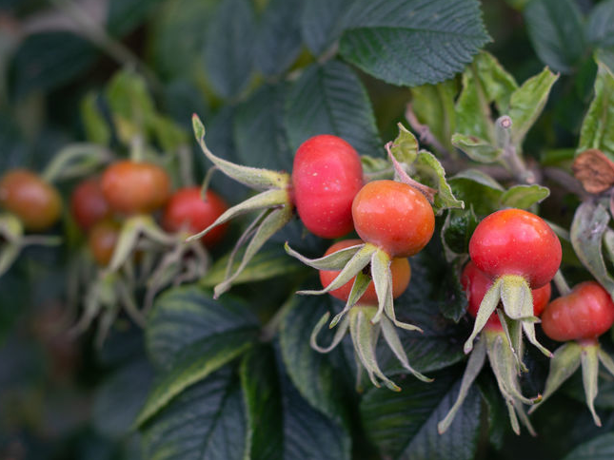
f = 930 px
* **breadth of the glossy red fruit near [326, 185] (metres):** 0.014
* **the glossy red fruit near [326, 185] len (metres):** 0.020
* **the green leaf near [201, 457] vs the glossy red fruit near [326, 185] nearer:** glossy red fruit
